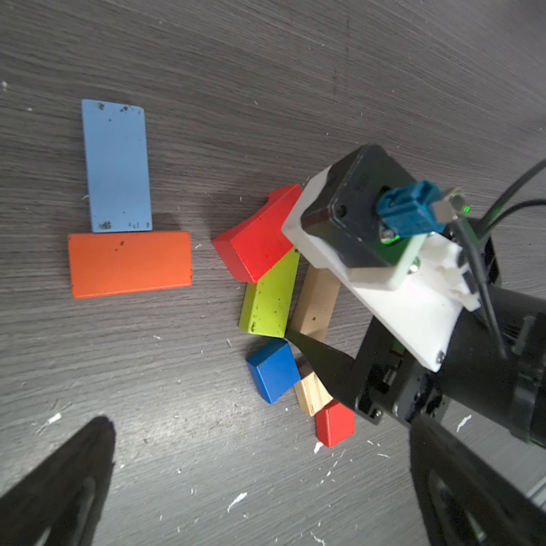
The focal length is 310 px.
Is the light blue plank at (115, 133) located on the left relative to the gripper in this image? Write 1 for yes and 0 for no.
1
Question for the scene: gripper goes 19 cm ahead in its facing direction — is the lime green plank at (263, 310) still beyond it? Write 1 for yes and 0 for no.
0
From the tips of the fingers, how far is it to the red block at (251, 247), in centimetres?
10.3 cm
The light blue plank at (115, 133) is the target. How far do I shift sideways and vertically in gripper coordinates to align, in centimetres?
left: 7.0 cm / up: 7.2 cm
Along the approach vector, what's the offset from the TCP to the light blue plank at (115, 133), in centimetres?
10.4 cm
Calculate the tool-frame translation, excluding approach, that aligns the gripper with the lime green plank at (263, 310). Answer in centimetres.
right: 0.6 cm / down: 3.1 cm
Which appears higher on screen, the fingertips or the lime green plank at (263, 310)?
the lime green plank at (263, 310)
